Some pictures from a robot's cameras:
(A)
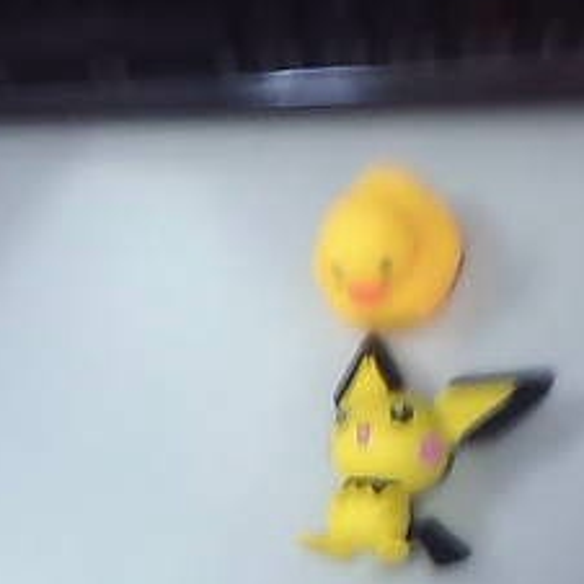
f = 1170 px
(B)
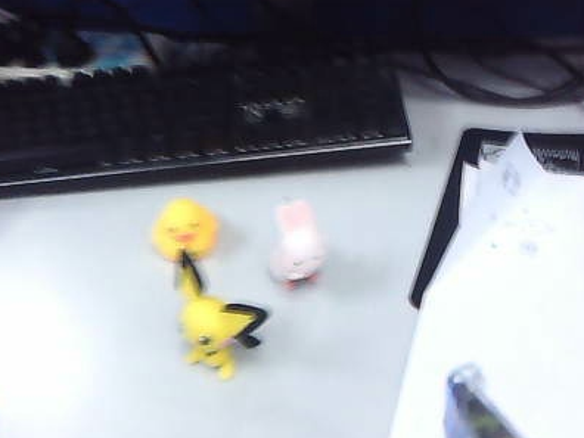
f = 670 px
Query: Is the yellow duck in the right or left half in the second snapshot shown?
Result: left
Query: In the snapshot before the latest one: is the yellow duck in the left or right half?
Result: right
